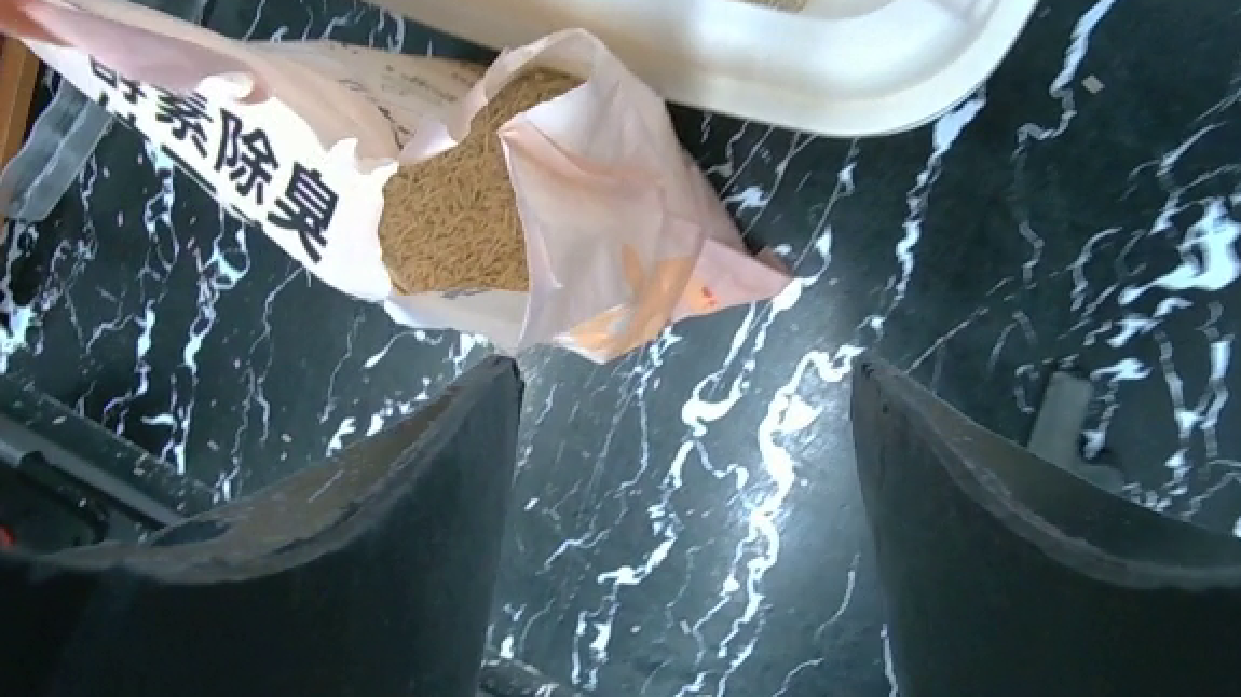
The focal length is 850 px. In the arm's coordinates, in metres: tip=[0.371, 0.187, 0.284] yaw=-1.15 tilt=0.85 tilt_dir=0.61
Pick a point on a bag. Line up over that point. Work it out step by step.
Bag: at (294, 132)
Where the gripper would land: (814, 287)
Error right in the picture ≈ -0.120 m
Error up in the picture ≈ 0.054 m
Picture right, in the arm's axes = (cos(yaw), sin(yaw)) = (cos(-1.15), sin(-1.15)) = (0.408, -0.913)
Picture up, in the arm's axes = (-sin(yaw), cos(yaw)) = (0.913, 0.408)
Move = error right × picture right + error up × picture up = -0.120 × (0.408, -0.913) + 0.054 × (0.913, 0.408) = (0.000, 0.132) m
Target = tip + move = (0.371, 0.187) + (0.000, 0.132) = (0.371, 0.319) m
Length of the move = √(0.000² + 0.132²) = 0.132 m
Lined up before the move (within 0.02 m)? 0.132 ≥ 0.02, so no
